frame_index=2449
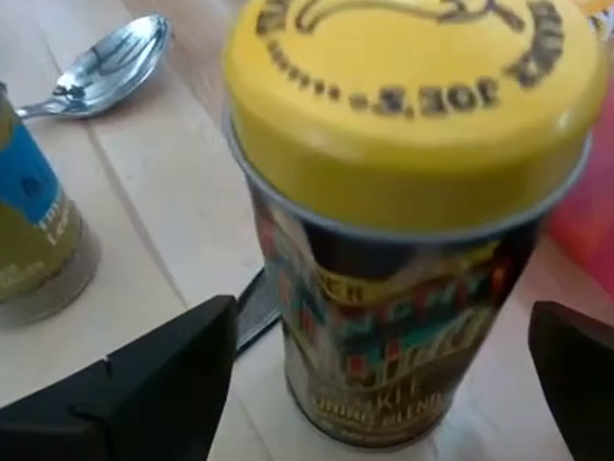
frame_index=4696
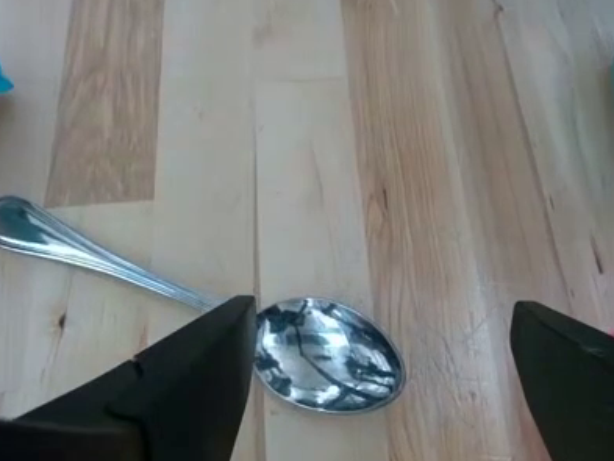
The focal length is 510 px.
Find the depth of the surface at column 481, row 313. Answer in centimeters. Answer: 19.4cm
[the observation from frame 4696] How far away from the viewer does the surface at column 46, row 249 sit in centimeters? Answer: 21.0cm
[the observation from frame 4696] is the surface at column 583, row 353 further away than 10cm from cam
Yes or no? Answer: no
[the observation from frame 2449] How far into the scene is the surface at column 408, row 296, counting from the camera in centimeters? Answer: 7.1cm
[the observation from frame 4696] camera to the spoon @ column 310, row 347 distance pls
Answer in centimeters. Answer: 17.8cm
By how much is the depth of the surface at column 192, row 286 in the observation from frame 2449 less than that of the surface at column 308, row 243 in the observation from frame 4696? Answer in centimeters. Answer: 4.1cm
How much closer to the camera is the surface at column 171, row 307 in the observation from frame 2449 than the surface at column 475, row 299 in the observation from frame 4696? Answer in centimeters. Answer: 3.3cm
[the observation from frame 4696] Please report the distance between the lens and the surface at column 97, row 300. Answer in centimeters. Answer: 20.3cm
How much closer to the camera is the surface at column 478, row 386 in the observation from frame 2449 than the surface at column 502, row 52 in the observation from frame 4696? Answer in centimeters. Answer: 9.6cm
